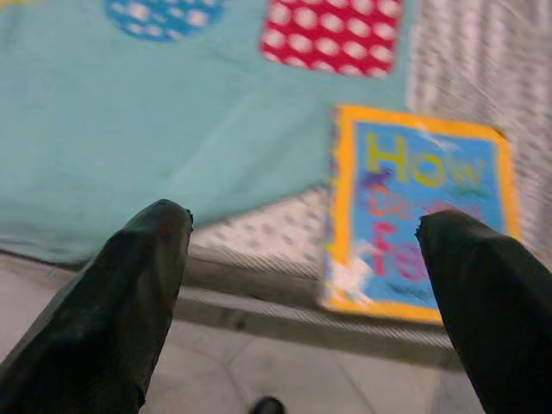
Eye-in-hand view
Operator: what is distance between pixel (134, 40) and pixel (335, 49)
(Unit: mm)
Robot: That's roughly 199 mm.
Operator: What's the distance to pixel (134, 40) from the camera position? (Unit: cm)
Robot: About 34.5 cm from the camera.
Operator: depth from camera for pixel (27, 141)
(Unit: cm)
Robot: It's roughly 31.0 cm from the lens.
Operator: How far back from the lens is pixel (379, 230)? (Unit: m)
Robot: Depth: 0.289 m.
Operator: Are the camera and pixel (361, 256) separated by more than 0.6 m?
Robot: Nope.
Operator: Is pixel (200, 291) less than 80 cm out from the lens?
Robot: Yep.
